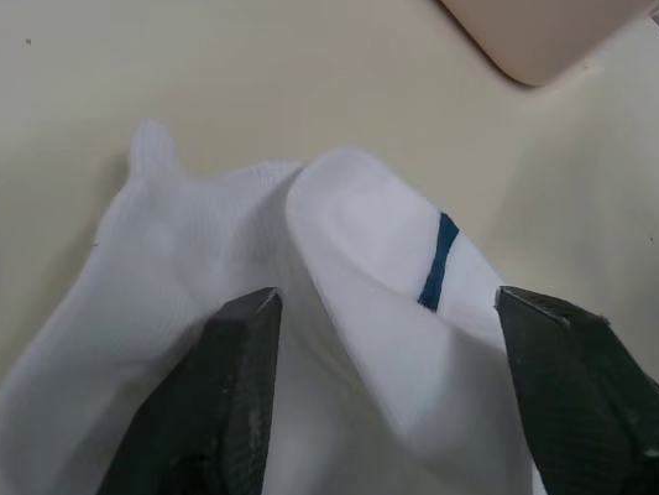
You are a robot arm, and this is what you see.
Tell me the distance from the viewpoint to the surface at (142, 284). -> about 86mm
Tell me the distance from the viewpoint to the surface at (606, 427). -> about 60mm
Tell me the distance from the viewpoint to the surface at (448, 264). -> about 138mm
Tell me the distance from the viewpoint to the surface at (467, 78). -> about 248mm
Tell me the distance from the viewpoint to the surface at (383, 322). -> about 95mm
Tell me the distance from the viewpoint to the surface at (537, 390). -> about 79mm
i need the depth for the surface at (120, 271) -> about 83mm
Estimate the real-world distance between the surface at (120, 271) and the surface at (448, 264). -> about 88mm
